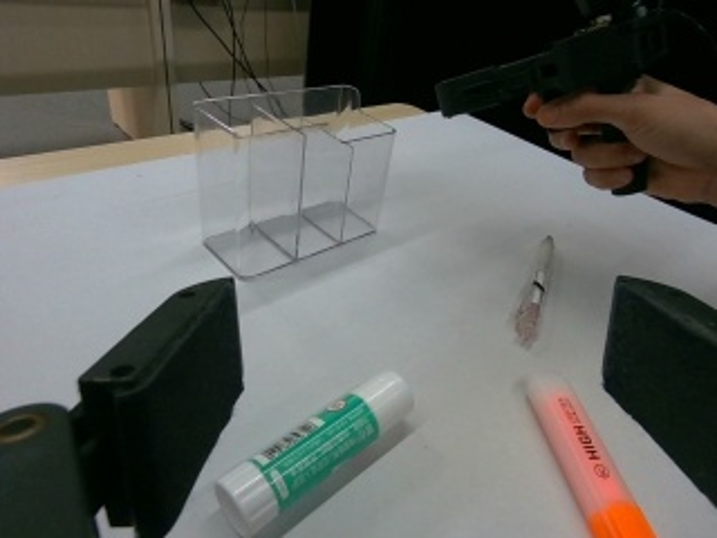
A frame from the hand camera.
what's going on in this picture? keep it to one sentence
a gripper's dark jaws frame a white table with a glue stick, a highlighter, a slim pen-like item and a clear divided organizer, while a hand holds a black device at the upper right.

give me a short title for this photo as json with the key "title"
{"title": "stationery and a clear organizer on a white tabletop"}

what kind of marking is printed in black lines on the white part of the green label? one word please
barcode

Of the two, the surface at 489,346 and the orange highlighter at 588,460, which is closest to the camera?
orange highlighter at 588,460

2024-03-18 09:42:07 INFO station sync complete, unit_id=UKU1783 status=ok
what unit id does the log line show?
the unit id in the log line is UKU1783.

